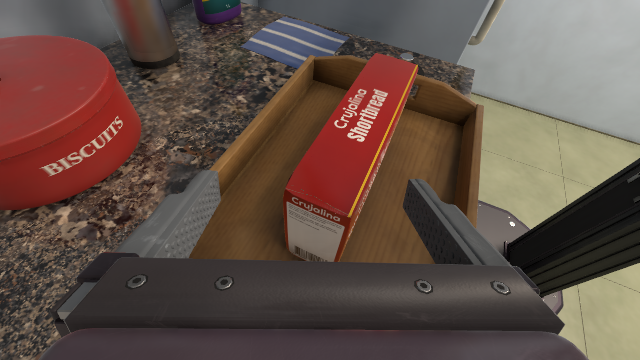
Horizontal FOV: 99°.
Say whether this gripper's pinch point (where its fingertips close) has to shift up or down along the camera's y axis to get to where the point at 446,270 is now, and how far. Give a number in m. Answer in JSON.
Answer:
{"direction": "down", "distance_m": 0.020}

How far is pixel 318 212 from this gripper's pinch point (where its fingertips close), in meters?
0.028

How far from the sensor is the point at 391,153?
0.365 metres

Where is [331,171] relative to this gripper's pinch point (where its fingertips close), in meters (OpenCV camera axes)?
(0.012, -0.012, 0.034)

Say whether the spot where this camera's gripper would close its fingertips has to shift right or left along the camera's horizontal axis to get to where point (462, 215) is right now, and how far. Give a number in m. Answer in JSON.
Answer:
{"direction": "right", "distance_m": 0.070}

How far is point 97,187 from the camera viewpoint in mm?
311

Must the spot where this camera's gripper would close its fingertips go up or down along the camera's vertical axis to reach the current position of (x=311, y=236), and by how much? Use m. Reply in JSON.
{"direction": "down", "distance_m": 0.040}

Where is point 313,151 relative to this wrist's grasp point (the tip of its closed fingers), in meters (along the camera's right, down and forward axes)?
(-0.002, -0.027, 0.045)

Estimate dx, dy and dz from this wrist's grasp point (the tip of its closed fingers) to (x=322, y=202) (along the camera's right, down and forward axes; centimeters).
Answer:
(0.5, 0.9, 1.9)

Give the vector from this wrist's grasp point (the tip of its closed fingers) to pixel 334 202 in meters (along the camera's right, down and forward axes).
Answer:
(0.013, 0.009, 0.019)

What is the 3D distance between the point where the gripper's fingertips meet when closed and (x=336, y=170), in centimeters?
4.0

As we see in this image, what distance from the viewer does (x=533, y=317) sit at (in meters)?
0.064

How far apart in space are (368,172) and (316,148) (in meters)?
0.044

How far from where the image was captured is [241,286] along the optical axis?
0.067m

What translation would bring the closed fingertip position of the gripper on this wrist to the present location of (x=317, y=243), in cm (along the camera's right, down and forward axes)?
(0.1, 4.6, 5.9)

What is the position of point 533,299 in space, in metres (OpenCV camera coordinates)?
(0.054, 0.030, 0.069)

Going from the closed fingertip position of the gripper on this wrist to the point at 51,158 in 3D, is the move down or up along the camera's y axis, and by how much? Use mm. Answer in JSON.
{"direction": "up", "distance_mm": 26}

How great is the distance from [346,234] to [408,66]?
0.666ft

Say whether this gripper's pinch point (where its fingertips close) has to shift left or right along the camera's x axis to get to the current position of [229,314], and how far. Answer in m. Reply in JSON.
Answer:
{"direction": "left", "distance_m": 0.016}

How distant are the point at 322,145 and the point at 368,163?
3.8 cm
